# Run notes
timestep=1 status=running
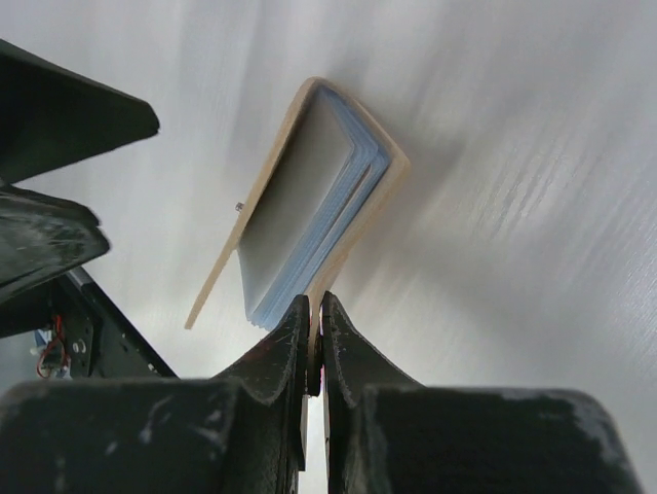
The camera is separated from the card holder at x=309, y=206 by 15.1 cm.
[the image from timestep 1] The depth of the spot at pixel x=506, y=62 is 14.3 cm.
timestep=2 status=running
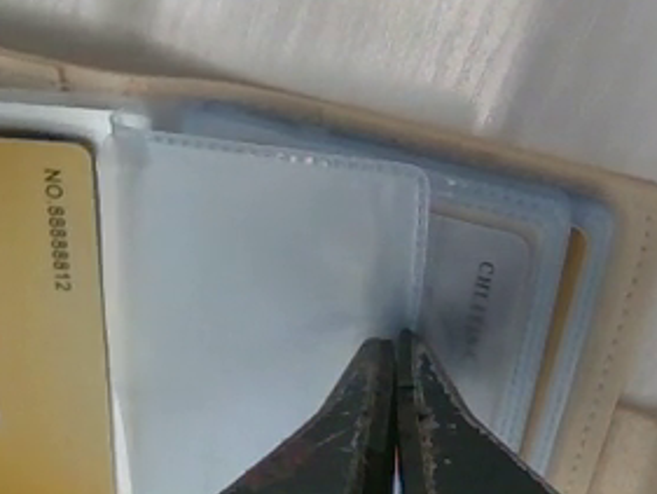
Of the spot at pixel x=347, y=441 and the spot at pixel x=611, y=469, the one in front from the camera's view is the spot at pixel x=347, y=441.
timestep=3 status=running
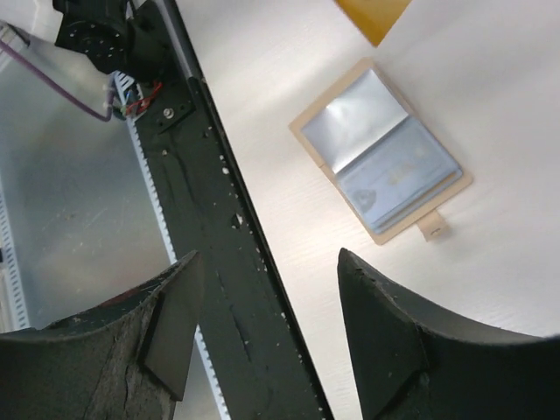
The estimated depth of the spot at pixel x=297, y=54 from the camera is 39.0 cm.
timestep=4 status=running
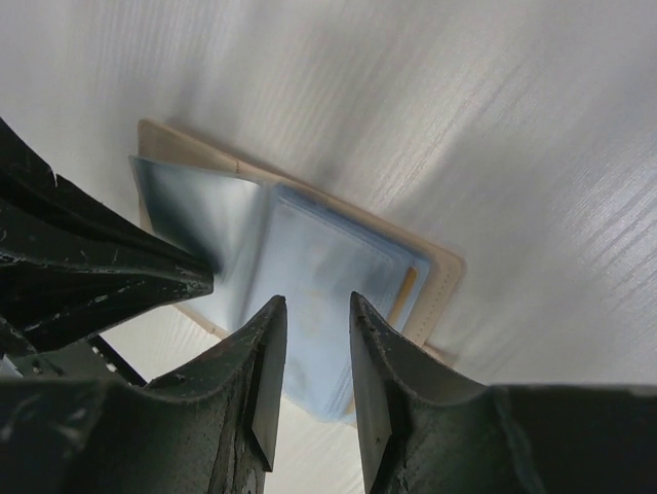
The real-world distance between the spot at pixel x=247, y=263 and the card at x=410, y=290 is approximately 7.6 cm.
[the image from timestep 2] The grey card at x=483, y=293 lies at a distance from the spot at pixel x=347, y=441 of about 5.1 cm.
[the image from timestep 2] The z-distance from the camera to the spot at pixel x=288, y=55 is 14.6 cm.
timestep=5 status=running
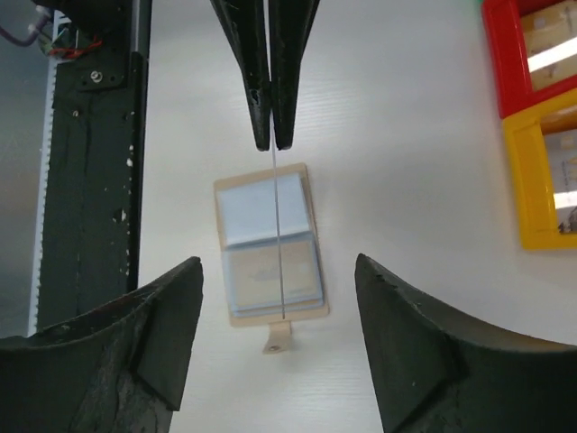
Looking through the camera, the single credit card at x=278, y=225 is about 36.4 cm away.
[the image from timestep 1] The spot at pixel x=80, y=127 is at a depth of 17.2 cm.
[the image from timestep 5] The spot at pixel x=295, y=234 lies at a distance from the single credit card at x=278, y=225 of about 2.0 cm.
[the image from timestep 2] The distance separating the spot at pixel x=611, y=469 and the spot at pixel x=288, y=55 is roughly 8.9 cm.
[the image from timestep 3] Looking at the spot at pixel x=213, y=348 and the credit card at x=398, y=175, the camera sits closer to the credit card at x=398, y=175.
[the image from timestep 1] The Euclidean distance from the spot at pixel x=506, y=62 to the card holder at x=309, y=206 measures 8.8 cm.
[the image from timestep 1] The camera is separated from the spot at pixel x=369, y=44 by 17.4 cm.
